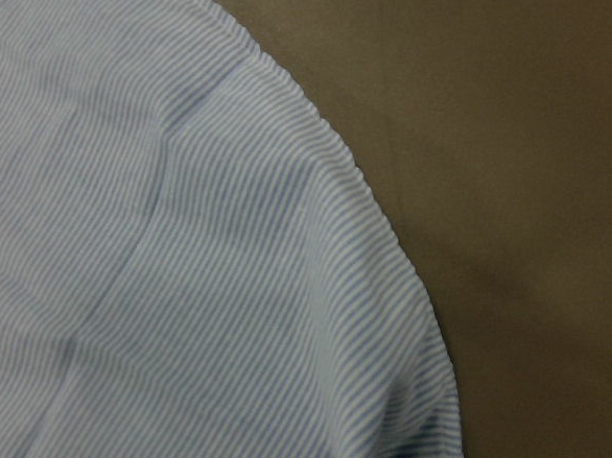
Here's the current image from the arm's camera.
1. Please report the distance between the lens and the surface at (320, 71). Answer in mm. No need to be exact. Just the number.
178
2. What depth does the camera see the surface at (210, 420) at? Answer in mm. No need to be exact. Just the number.
165
3. Estimate the distance between the camera and the surface at (70, 368). Answer in mm. No need to be exact. Just the number.
175
4. What's the distance to the surface at (470, 101) from the camera position? Answer in mm. No need to be exact. Just the number.
166
5. What's the range from the camera to the surface at (534, 241)? Answer in mm. No need to be exact. Just the number.
157
6. Report the depth value at the surface at (610, 69). Answer in mm. No need to be exact. Just the number.
159
7. How far does the camera sit from the surface at (280, 194)? Answer in mm. No need to be exact. Just the number.
166
8. In three-dimensional space, how far apart are the surface at (470, 101) and the surface at (320, 71)? Answer in mm. No need to be exact. Just the number.
55
